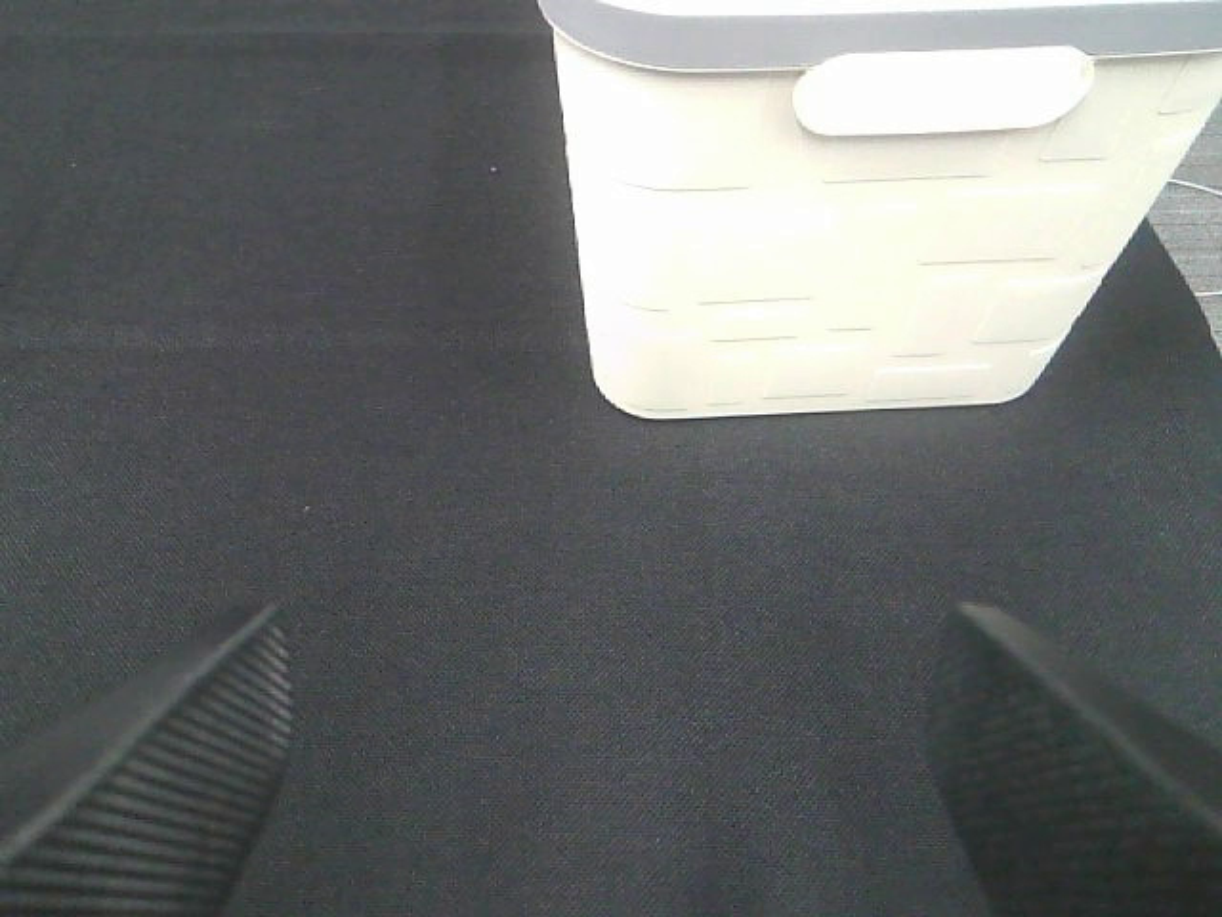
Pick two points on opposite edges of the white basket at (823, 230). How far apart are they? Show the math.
Physical size ≈ 20.9 cm
Edges: (573, 210), (1146, 210)
Size in the image = 1146 − 573 = 573 px
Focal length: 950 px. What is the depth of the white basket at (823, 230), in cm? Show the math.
Distance = focal length × physical size / size in the image = 950 × 20.9 / 573 = 34.7 cm
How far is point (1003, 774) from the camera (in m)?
0.098
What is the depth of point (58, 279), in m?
0.506
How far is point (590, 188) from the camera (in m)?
0.348
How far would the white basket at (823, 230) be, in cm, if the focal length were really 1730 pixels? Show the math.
Distance = focal length × physical size / size in the image = 1730 × 20.9 / 573 = 63.1 cm
